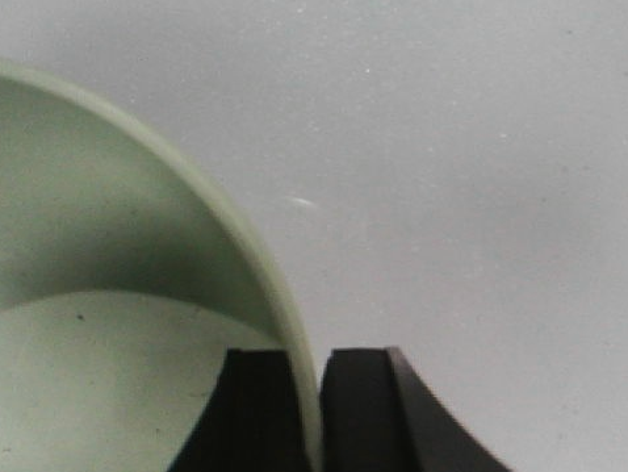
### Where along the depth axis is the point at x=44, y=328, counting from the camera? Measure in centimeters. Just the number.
16.2

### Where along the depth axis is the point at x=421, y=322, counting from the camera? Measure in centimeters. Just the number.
21.2

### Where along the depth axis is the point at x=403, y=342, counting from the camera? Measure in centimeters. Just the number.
21.3

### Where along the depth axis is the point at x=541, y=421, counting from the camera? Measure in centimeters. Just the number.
20.5

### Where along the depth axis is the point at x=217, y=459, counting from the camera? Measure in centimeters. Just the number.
8.6

